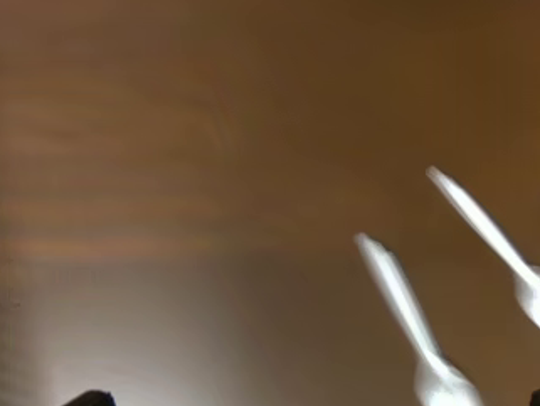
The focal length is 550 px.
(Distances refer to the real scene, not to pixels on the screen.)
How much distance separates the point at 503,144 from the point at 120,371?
319mm

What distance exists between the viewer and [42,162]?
14.69 inches

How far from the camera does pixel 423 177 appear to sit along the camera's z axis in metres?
0.392

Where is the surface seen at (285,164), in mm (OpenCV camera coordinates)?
(11, -27, 384)

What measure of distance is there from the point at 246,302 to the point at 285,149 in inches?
4.35

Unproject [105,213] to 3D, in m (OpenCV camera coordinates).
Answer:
(-0.110, 0.007, 0.376)

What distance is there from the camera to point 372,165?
0.389 metres

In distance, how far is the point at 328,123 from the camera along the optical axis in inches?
15.23

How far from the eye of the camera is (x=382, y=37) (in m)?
0.389

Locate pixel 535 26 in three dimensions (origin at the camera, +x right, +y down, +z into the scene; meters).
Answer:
(0.198, -0.131, 0.398)

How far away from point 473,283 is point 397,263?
61 millimetres

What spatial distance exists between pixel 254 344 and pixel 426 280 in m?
0.133

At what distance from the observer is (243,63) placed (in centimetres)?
38.2

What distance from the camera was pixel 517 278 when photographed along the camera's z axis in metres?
0.397

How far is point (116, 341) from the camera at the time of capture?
1.236ft

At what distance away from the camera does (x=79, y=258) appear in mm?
375

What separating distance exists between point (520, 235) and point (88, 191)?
12.28 inches

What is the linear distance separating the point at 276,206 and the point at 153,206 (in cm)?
8.3
